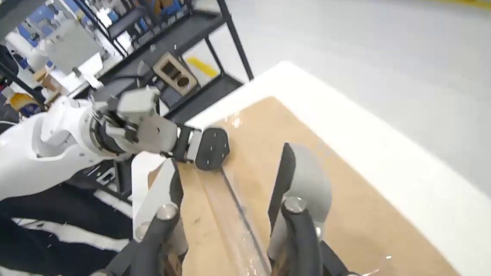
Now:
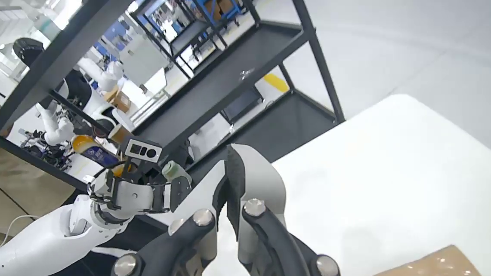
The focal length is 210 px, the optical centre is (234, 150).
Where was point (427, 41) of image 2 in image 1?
[330, 44]
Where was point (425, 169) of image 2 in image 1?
[291, 101]
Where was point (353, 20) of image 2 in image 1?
[278, 25]
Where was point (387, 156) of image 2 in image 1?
[272, 98]
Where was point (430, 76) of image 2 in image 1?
[330, 70]
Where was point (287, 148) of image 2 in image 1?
hidden
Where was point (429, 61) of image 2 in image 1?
[330, 59]
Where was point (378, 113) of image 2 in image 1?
[270, 75]
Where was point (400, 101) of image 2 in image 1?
[284, 66]
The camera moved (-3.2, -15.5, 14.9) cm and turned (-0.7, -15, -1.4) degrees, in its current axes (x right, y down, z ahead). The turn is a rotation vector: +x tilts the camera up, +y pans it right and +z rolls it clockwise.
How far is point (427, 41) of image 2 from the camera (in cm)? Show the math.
Same point in image 1: (330, 44)
Lens distortion: too large to triangulate
Depth: about 118.7 cm
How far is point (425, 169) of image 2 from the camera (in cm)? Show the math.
Same point in image 1: (291, 101)
Lens distortion: too large to triangulate
Depth: about 32.5 cm
